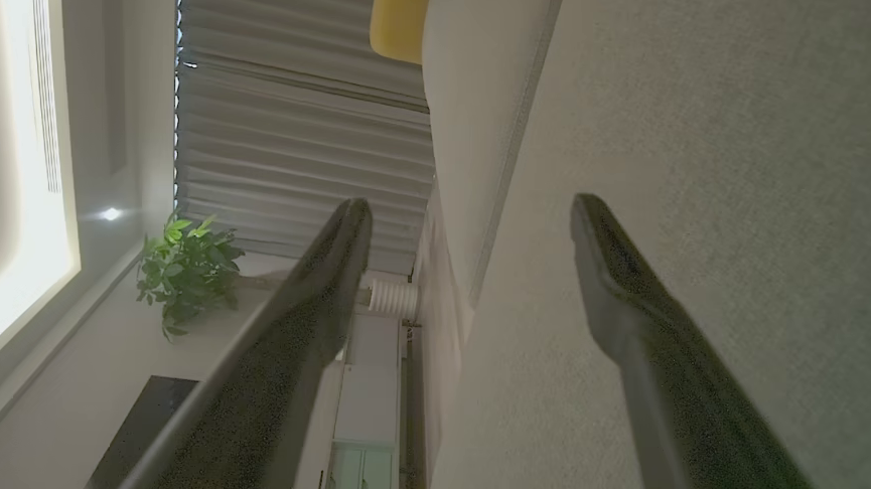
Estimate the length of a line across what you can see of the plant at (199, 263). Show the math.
Real size ≈ 73.3 cm
Edges: (137, 296), (233, 245)
Size in the image = √((233 − 137)² + (296 − 245)²) = 109 px
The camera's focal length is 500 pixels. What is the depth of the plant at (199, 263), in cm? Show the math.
Depth = focal length × real size / size in the image = 500 × 73.3 / 109 = 336.2 cm
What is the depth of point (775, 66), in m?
0.170
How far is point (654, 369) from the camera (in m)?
0.070
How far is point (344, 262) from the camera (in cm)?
9.1
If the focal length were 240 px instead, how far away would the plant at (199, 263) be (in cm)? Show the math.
Depth = focal length × real size / size in the image = 240 × 73.3 / 109 = 161.4 cm
